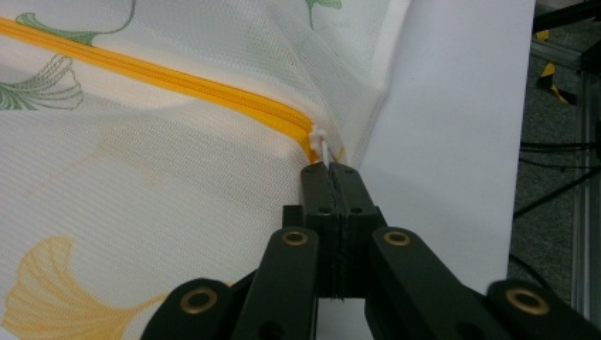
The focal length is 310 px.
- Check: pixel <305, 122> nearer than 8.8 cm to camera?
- no
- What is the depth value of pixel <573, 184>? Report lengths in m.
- approximately 0.860 m
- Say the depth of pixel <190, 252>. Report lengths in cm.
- approximately 9.6 cm
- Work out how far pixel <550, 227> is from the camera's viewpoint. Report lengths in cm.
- approximately 80.7 cm
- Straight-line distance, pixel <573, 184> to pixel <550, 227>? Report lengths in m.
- approximately 0.163 m
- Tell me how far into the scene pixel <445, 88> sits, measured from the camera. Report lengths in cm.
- approximately 16.2 cm
